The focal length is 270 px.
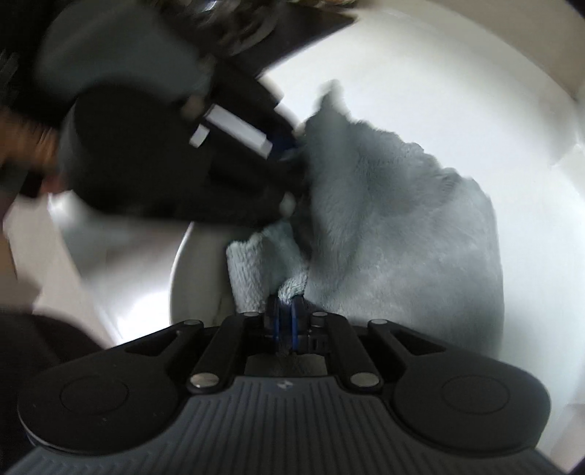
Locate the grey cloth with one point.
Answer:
[395,227]

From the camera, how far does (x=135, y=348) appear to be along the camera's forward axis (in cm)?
6.6

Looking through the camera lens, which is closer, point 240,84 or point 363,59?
point 240,84

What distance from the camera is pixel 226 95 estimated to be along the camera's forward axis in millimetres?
112

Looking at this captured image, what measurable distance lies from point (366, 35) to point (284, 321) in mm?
412

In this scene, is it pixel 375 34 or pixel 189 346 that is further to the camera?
pixel 375 34

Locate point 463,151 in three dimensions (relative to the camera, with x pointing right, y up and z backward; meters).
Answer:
(0.186, 0.090, -0.228)

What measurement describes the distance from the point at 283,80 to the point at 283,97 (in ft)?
0.100

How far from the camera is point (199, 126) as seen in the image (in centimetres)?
8.6

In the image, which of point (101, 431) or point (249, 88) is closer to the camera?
point (101, 431)

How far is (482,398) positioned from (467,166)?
0.254m

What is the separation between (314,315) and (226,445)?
0.075 metres

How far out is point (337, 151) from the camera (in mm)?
132

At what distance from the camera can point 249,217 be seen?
0.101 meters

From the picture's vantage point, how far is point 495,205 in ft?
0.671

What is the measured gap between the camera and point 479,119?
243 millimetres

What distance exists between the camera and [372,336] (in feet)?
0.272

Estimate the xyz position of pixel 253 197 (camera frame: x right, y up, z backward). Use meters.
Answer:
(-0.011, 0.015, -0.100)
